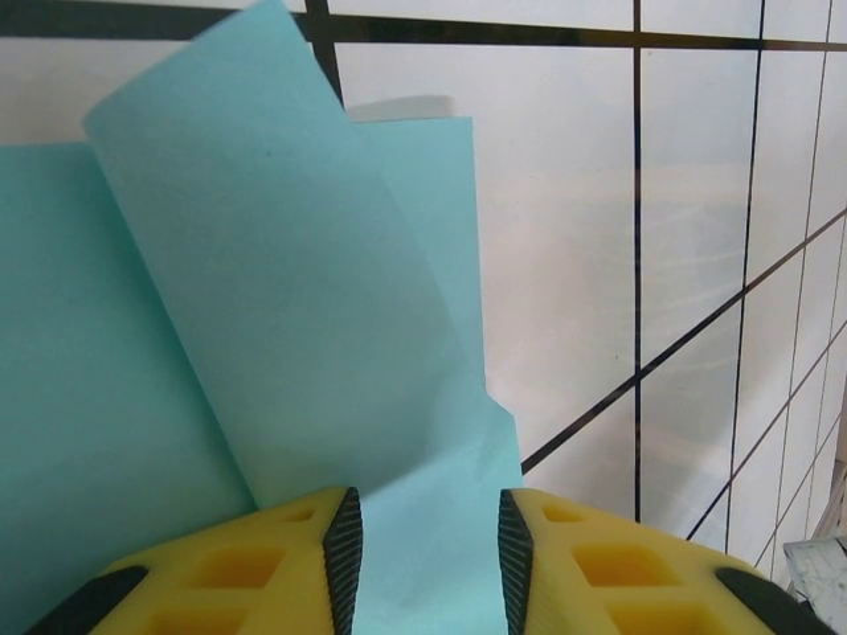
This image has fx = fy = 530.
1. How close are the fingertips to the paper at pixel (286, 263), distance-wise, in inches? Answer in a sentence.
The Euclidean distance from the gripper fingertips to the paper at pixel (286, 263) is 2.0 in.
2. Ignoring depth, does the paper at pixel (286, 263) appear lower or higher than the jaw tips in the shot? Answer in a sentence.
In the shot, the paper at pixel (286, 263) appears higher than the jaw tips.
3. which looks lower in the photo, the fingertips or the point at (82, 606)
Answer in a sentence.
In the photo, the point at (82, 606) appears lower than the fingertips.
